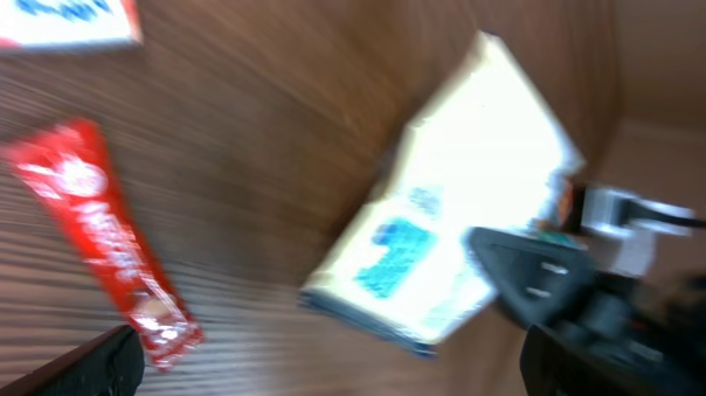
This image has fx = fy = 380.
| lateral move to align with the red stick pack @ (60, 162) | Left 4.5 inches. |
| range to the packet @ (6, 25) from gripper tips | 5.6 inches. |
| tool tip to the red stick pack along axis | 3.1 inches. |
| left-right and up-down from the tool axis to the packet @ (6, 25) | Left 4.1 inches, up 2.9 inches. |
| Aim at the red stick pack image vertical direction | Up. |
